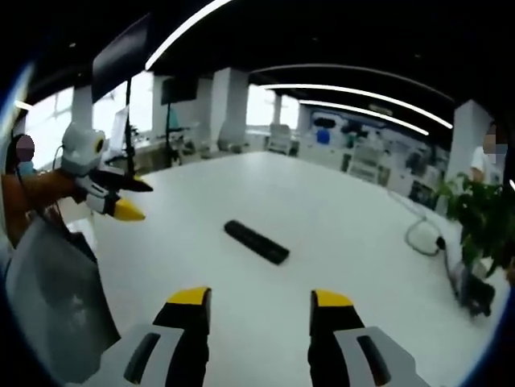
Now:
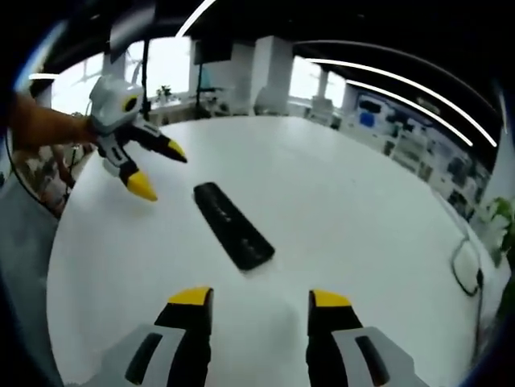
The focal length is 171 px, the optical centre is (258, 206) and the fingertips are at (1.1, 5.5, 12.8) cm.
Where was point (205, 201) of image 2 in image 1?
[235, 231]
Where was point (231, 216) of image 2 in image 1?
[250, 236]
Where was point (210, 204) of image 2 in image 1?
[236, 232]
